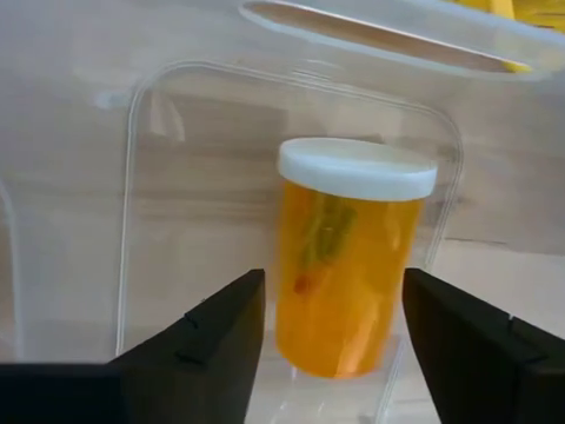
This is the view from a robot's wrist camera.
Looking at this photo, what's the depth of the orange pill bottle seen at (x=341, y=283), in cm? 10.1 cm
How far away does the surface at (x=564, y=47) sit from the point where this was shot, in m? 0.131 m
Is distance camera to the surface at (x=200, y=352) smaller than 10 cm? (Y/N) Y
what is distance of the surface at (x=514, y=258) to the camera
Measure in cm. 16.1 cm
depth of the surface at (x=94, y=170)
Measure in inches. 5.2 in
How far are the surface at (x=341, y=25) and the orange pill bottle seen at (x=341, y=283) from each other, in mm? 83 mm
